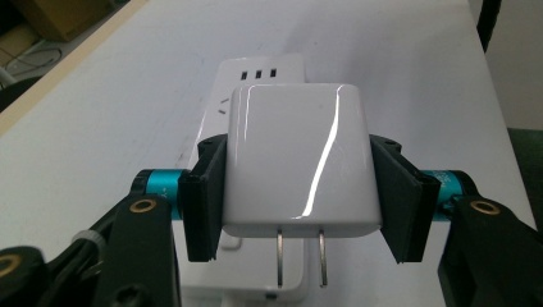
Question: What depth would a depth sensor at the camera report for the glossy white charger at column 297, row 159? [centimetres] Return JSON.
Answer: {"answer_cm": 10}

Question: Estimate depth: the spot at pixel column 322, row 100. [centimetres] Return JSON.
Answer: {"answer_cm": 11}

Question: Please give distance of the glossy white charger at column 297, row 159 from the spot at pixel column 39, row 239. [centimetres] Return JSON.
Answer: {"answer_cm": 24}

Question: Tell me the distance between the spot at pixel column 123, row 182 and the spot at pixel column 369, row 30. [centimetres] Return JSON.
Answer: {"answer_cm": 34}

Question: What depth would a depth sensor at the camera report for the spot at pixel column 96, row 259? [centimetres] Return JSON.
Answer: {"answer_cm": 7}

